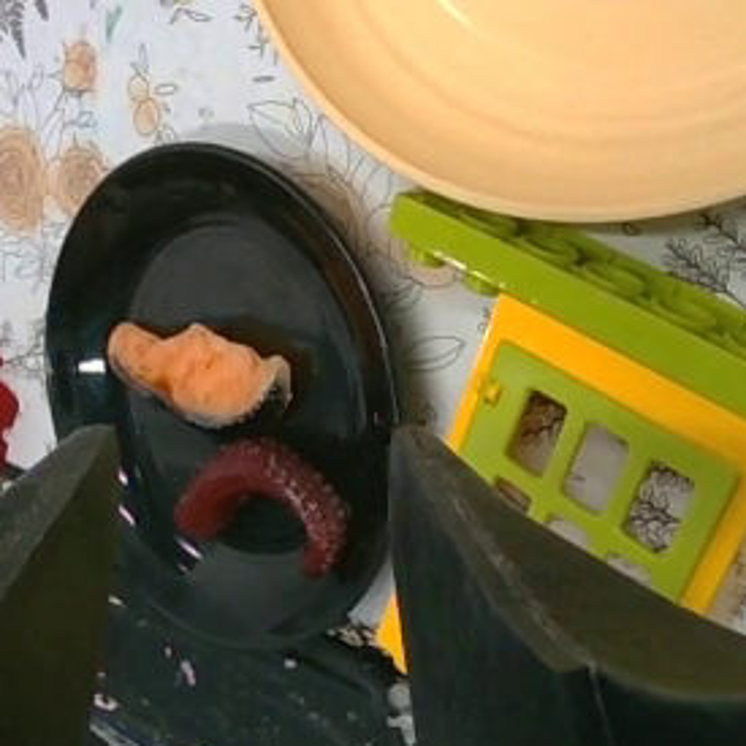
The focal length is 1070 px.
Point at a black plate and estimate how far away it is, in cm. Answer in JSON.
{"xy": [191, 234], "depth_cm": 32.5}
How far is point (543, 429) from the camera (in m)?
0.223
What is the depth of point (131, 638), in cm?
39.2
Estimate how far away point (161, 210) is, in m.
0.322
